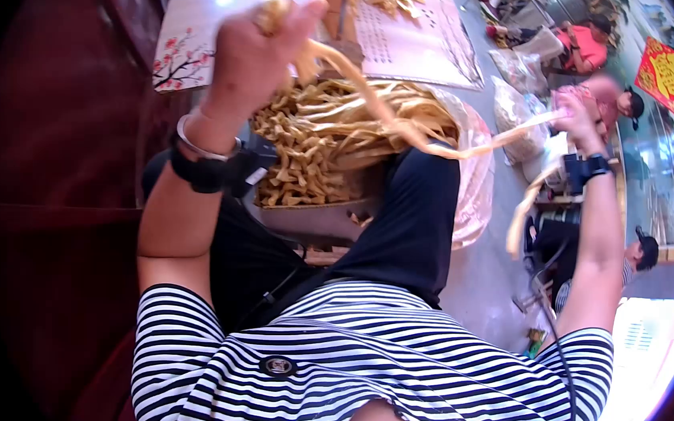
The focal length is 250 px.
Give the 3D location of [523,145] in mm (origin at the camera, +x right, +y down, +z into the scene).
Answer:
(1032, -336, 1033)

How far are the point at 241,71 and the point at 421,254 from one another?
14.62 inches

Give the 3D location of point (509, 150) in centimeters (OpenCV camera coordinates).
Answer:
(98.9, -32.6, 112.0)

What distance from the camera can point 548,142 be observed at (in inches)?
39.72

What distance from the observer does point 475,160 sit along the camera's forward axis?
0.503 m

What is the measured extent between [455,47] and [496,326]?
4.699 feet

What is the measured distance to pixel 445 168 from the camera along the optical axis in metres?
0.402

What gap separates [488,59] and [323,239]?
5.190 ft

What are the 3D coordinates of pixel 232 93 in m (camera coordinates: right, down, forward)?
(-0.076, -0.083, 0.151)

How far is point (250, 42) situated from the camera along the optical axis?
130mm

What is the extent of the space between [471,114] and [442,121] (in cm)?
10.3

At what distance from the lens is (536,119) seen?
0.343m

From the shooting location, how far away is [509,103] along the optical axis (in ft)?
3.466

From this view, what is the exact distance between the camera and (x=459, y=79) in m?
0.383

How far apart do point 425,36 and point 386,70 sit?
148 millimetres

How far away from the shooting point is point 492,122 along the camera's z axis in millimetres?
1146

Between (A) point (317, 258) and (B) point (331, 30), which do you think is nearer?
(B) point (331, 30)

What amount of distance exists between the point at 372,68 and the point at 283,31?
227 millimetres

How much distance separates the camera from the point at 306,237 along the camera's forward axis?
2.609 ft
